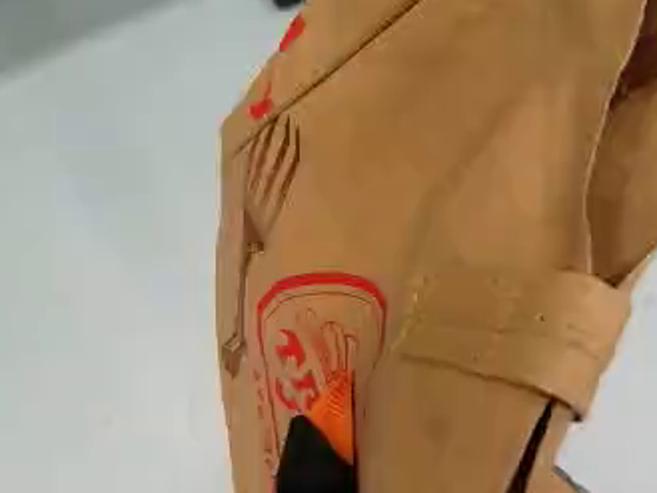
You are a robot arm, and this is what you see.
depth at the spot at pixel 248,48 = 92.7 centimetres
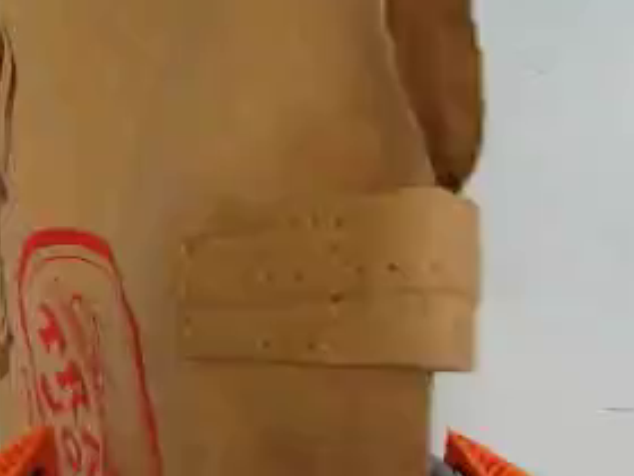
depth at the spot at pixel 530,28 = 43.2 centimetres
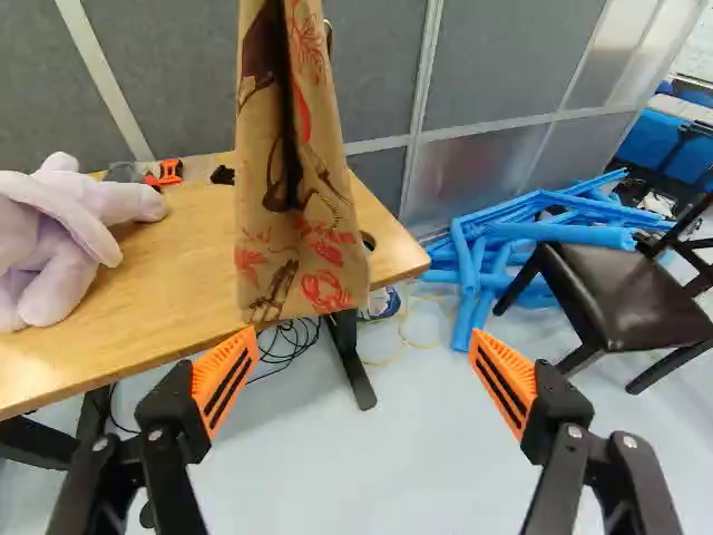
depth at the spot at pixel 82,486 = 8.3 centimetres
